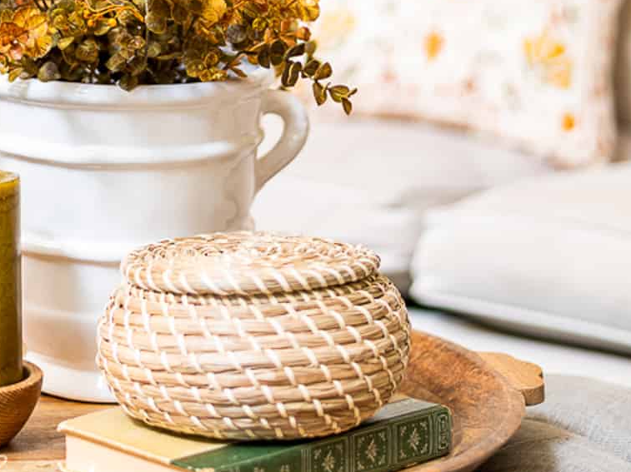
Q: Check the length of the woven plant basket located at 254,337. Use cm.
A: 20 centimeters.
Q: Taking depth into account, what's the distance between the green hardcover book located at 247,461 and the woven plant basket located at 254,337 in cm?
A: 8 centimeters.
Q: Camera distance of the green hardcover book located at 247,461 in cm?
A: 144 centimeters.
